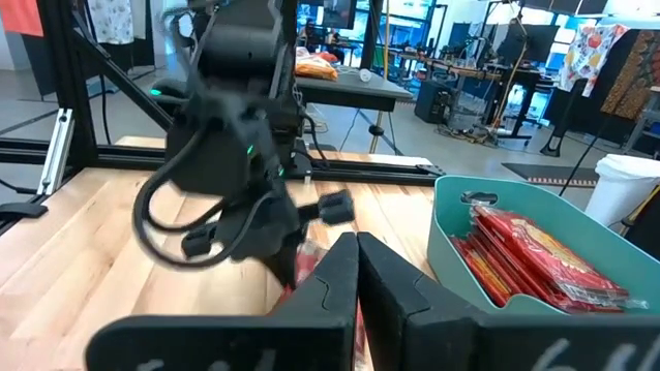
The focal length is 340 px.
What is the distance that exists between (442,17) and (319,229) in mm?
4999

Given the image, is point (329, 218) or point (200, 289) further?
point (200, 289)

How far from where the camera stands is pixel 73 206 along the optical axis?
489 mm

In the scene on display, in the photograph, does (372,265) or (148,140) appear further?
(148,140)

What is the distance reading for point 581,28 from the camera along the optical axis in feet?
12.46

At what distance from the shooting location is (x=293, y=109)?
2.054 feet

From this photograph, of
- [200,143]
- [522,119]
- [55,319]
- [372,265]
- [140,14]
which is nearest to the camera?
[372,265]

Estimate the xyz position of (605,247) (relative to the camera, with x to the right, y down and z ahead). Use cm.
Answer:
(32.1, 7.2, 38.8)

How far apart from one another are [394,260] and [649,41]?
5.17 meters

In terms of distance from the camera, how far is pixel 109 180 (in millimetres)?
571

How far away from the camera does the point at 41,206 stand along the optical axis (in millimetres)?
470

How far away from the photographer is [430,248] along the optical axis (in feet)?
1.56

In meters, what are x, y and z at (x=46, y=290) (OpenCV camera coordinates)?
(-0.299, 0.111, 0.347)

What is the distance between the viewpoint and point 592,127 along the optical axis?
3.96 meters

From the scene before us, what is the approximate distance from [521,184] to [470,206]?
0.08 metres

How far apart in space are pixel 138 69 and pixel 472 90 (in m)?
3.94

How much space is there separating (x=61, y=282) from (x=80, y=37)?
38.8 cm

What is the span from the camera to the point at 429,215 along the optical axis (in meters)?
0.62

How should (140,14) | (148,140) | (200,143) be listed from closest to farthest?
(200,143)
(148,140)
(140,14)

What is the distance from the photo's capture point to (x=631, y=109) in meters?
3.76

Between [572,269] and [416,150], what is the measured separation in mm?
3042

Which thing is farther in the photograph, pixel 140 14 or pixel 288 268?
pixel 140 14

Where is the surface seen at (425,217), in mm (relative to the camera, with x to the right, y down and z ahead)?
(175, 59, 615)
